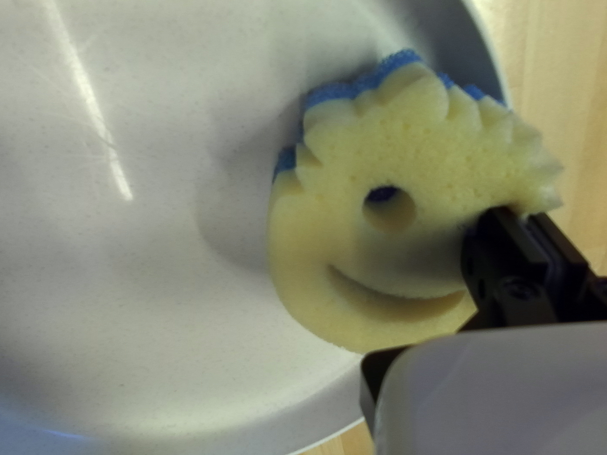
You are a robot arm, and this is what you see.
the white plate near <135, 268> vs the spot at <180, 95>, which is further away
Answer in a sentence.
Given the white plate near <135, 268> and the spot at <180, 95>, the farther one from the lens is the white plate near <135, 268>.
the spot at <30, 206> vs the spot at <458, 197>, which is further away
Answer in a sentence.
Given the spot at <30, 206> and the spot at <458, 197>, the farther one from the lens is the spot at <30, 206>.
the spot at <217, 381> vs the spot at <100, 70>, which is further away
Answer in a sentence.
Given the spot at <217, 381> and the spot at <100, 70>, the farther one from the lens is the spot at <217, 381>.
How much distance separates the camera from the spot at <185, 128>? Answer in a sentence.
As far as I can tell, the spot at <185, 128> is 15.9 cm from the camera.
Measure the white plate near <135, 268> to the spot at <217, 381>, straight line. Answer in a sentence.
The distance from the white plate near <135, 268> to the spot at <217, 381> is 7.6 cm.
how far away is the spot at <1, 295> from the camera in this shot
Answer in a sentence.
In this image, the depth of the spot at <1, 295> is roughly 17.4 cm.
